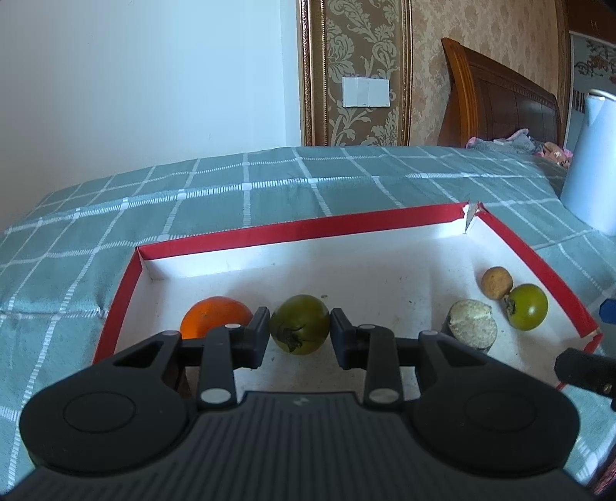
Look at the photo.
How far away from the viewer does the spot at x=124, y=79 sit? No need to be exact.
It's 522 mm away.

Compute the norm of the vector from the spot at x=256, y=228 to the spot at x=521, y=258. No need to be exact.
Straight line: 230 mm.

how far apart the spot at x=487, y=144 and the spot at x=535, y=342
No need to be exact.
They're about 1021 mm apart.

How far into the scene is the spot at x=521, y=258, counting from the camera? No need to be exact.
Its depth is about 196 mm.

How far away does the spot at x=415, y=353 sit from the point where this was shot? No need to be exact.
It's 89 mm away.

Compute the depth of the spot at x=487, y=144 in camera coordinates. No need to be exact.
About 883 mm.

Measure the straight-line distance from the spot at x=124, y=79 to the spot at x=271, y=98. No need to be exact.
Straight line: 403 mm.

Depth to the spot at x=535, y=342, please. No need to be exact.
It's roughly 148 mm from the lens.

